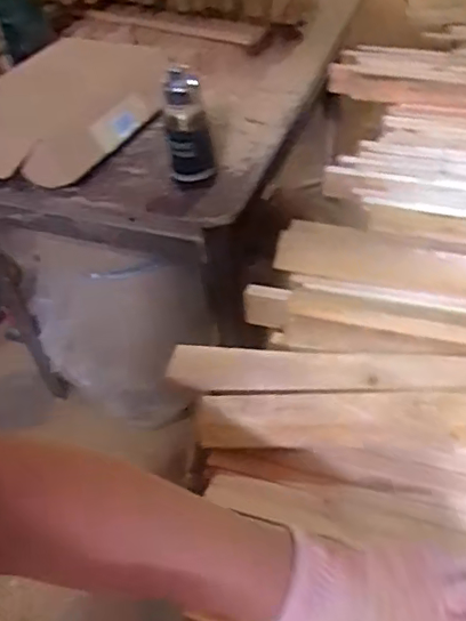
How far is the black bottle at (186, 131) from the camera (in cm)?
100.1
